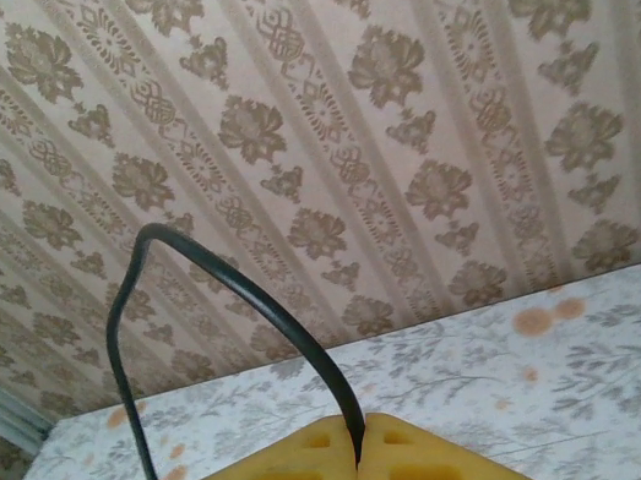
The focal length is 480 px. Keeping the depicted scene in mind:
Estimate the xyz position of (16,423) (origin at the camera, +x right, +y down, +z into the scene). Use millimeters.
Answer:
(-506, 306, 809)

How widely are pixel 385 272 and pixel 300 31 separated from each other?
10.79 inches

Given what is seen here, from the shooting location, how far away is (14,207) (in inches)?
22.15

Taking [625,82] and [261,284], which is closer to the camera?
[625,82]

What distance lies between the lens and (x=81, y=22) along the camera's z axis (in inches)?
16.86

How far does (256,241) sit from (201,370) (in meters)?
0.268

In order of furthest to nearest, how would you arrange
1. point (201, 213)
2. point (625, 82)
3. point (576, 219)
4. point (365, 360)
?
point (365, 360)
point (201, 213)
point (576, 219)
point (625, 82)

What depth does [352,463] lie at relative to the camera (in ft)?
0.232

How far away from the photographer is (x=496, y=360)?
0.481 m

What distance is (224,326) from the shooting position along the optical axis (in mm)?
644

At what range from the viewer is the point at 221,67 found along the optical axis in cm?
43.7

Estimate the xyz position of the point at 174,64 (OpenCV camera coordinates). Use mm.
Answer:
(-129, -156, 440)

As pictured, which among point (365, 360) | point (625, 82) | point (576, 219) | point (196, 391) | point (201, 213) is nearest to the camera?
point (625, 82)

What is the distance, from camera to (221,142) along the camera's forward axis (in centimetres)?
48.1

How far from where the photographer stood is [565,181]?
0.459 m

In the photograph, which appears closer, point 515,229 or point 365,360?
point 515,229

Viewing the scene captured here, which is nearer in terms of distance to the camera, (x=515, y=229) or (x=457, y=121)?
(x=457, y=121)

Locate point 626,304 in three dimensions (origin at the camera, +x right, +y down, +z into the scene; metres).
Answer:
(0.307, 0.064, 0.455)

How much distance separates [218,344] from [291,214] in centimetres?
25.1

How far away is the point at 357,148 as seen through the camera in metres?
0.467

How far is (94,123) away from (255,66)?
176 millimetres

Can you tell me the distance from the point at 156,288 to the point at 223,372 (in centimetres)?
17.3

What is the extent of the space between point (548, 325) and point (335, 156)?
281mm
